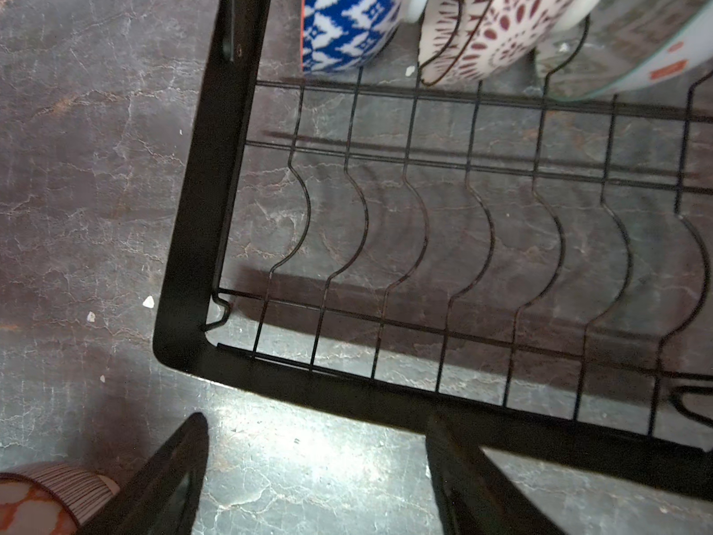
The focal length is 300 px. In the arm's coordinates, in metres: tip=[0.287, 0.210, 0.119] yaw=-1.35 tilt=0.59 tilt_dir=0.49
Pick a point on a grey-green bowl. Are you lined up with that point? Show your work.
Grey-green bowl: pixel (632, 50)
Where the gripper would land: (338, 358)
Gap right in the picture ~ 0.161 m
Gap up in the picture ~ 0.161 m
Picture right, in the arm's axes = (cos(yaw), sin(yaw)) = (cos(-1.35), sin(-1.35)) = (0.219, -0.976)
Picture up, in the arm's axes = (-sin(yaw), cos(yaw)) = (0.976, 0.219)
Move = gap right * picture right + gap up * picture up = 0.161 * (0.219, -0.976) + 0.161 * (0.976, 0.219) = (0.192, -0.122) m
Goal = tip + move = (0.287, 0.210) + (0.192, -0.122) = (0.479, 0.088) m
Distance to move = sqrt(0.192**2 + (-0.122)**2) = 0.227 m
Lined up (within 0.02 m)? 0.227 >= 0.02, so no
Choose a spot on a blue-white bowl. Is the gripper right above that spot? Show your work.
Blue-white bowl: pixel (346, 32)
Where the gripper would land: (338, 358)
Gap right in the picture ~ 0.011 m
Gap up in the picture ~ 0.150 m
Picture right, in the arm's axes = (cos(yaw), sin(yaw)) = (cos(-1.35), sin(-1.35)) = (0.219, -0.976)
Picture up, in the arm's axes = (-sin(yaw), cos(yaw)) = (0.976, 0.219)
Move = gap right * picture right + gap up * picture up = 0.011 * (0.219, -0.976) + 0.150 * (0.976, 0.219) = (0.149, 0.022) m
Goal = tip + move = (0.287, 0.210) + (0.149, 0.022) = (0.436, 0.232) m
Distance to move = sqrt(0.149**2 + 0.022**2) = 0.151 m
Lined up (within 0.02 m)? 0.151 >= 0.02, so no
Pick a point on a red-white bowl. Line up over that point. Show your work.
Red-white bowl: pixel (488, 41)
Where the gripper would land: (338, 358)
Gap right in the picture ~ 0.070 m
Gap up in the picture ~ 0.138 m
Picture right, in the arm's axes = (cos(yaw), sin(yaw)) = (cos(-1.35), sin(-1.35)) = (0.219, -0.976)
Picture up, in the arm's axes = (-sin(yaw), cos(yaw)) = (0.976, 0.219)
Move = gap right * picture right + gap up * picture up = 0.070 * (0.219, -0.976) + 0.138 * (0.976, 0.219) = (0.150, -0.038) m
Goal = tip + move = (0.287, 0.210) + (0.150, -0.038) = (0.437, 0.172) m
Distance to move = sqrt(0.150**2 + (-0.038)**2) = 0.155 m
Lined up before moving (within 0.02 m)? 0.155 >= 0.02, so no
